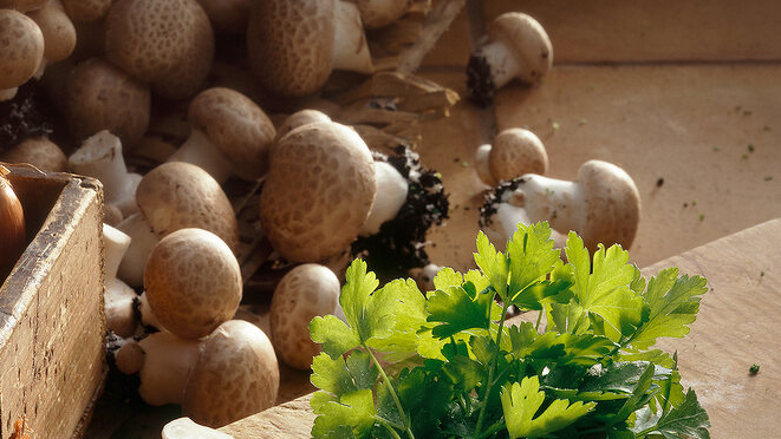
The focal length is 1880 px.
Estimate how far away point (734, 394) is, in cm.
64.2
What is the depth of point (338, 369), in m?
0.580
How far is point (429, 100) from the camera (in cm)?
85.4
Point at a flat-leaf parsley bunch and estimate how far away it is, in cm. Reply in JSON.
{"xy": [489, 405], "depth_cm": 58.8}
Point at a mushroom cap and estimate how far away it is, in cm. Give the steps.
Pixel: (316, 191)
Endpoints: (294, 261), (339, 123)
Apparent size = √((339 − 294)² + (261 − 123)²) = 145 px
Physical size ≈ 5.6 cm
Distance = focal length × physical size ÷ apparent size = 1880 × 5.6 ÷ 145 = 72.6 cm
